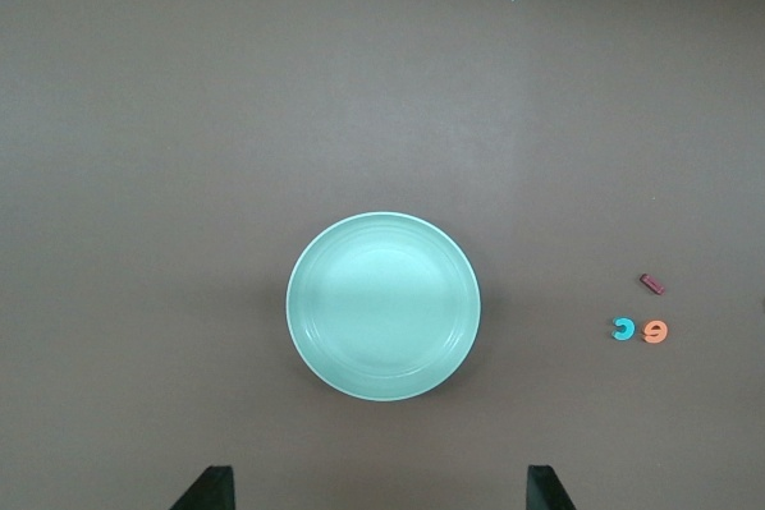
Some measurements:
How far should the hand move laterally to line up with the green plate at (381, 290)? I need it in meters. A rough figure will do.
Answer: It's 0.02 meters to the left.
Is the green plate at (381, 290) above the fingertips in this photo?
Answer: Yes.
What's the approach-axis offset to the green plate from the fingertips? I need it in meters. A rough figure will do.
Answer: 0.36 meters in the pointing direction.
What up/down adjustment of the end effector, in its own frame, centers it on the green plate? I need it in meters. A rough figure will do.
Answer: Target offset 0.03 meters up.
